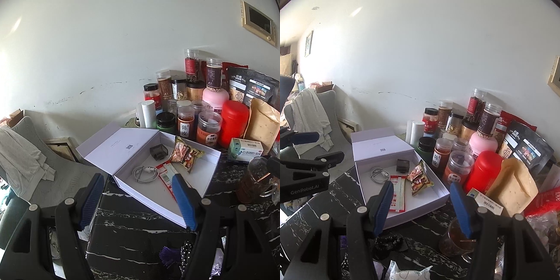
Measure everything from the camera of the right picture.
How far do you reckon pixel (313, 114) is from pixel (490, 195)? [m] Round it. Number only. 1.12
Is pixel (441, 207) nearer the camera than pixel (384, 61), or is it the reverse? pixel (441, 207)
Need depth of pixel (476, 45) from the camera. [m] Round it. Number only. 0.41
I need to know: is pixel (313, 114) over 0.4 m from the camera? Yes.
